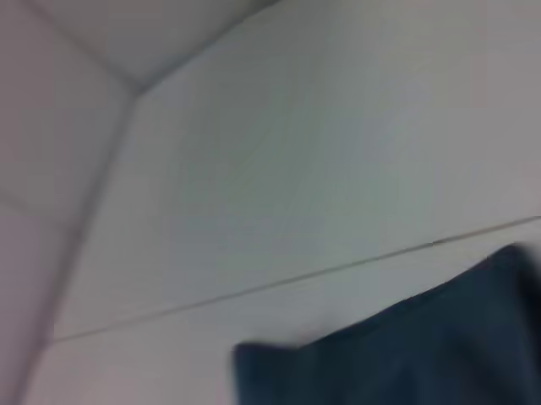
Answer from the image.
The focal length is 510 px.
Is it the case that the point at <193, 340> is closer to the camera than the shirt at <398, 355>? No
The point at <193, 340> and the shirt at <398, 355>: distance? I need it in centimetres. About 24.2 centimetres.
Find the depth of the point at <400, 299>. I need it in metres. 0.384 metres from the camera.
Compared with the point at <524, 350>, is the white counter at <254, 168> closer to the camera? No
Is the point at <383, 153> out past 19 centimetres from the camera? Yes
